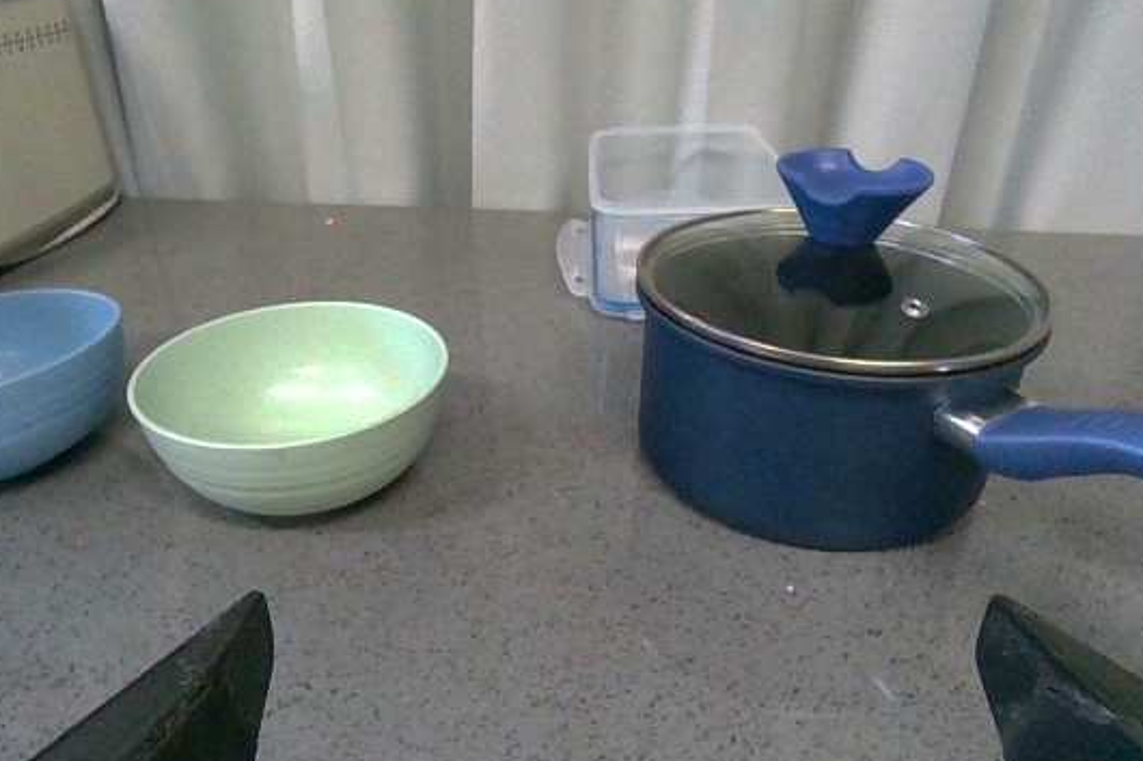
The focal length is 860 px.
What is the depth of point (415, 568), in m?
0.343
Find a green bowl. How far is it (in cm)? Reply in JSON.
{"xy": [294, 408], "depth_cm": 42.5}
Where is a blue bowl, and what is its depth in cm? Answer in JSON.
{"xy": [3, 404], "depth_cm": 34.3}
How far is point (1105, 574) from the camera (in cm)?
34.0
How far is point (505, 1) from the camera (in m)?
0.663
